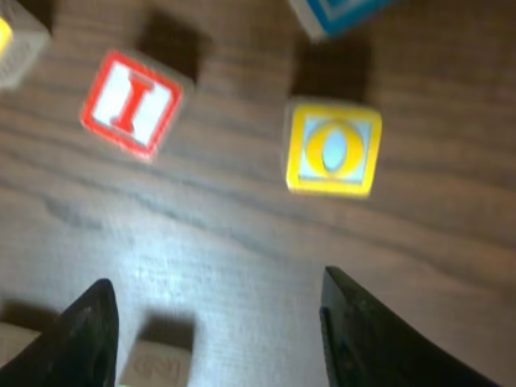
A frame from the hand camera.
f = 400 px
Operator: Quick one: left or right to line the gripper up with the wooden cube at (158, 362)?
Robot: Left.
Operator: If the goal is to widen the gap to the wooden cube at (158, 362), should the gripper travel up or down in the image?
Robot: Up.
